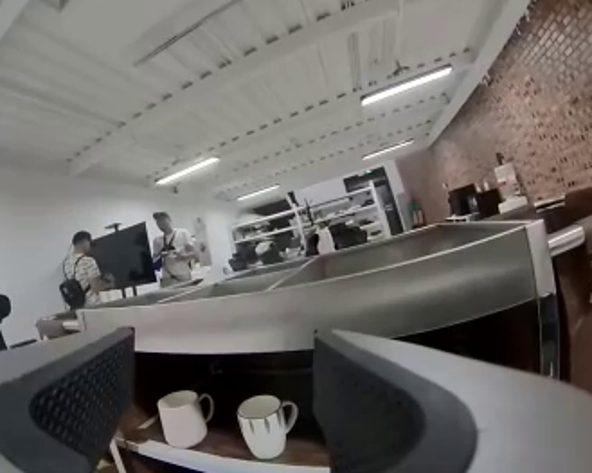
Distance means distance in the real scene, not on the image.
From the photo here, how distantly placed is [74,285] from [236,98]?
3267 mm

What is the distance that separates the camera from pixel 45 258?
253.8cm

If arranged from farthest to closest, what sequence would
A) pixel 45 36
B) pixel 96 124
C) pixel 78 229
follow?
1. pixel 78 229
2. pixel 96 124
3. pixel 45 36

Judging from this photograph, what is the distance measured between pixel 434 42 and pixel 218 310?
165.81 inches

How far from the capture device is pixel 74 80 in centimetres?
160.2

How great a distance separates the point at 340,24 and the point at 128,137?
8.675 ft

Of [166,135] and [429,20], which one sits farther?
[166,135]

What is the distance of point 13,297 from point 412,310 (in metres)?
3.760

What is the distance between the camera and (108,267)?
2.959m

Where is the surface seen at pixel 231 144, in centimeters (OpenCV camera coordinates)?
(-105.4, -154.4, 431.6)

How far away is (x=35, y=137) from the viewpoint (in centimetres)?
206.0

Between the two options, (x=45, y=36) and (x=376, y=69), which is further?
(x=376, y=69)

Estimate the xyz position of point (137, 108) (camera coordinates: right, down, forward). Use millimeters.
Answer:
(-1716, -1411, 2445)

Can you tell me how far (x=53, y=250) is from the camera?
8.692 ft

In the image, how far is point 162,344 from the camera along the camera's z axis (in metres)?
0.386

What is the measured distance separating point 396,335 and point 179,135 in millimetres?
3915

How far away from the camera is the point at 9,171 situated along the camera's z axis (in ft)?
6.896

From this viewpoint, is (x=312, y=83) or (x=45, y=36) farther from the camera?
(x=312, y=83)

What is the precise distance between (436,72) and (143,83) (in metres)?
3.464

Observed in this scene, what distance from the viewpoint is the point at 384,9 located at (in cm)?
201.8

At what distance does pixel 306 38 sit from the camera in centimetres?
216.9

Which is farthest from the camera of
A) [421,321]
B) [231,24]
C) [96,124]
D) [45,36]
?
[96,124]

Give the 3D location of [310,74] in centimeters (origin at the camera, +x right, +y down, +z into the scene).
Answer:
(25.8, -195.1, 302.3)
